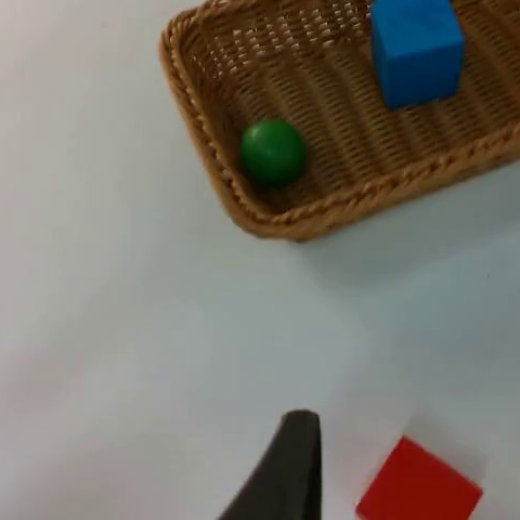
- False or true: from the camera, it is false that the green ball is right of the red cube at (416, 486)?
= true
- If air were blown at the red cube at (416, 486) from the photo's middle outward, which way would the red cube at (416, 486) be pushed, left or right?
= right
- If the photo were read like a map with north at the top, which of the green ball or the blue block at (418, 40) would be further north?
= the blue block
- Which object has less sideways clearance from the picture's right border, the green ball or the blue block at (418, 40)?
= the blue block
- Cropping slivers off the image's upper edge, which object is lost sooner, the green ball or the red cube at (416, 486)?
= the green ball
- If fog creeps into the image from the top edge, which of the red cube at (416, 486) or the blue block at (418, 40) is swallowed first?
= the blue block
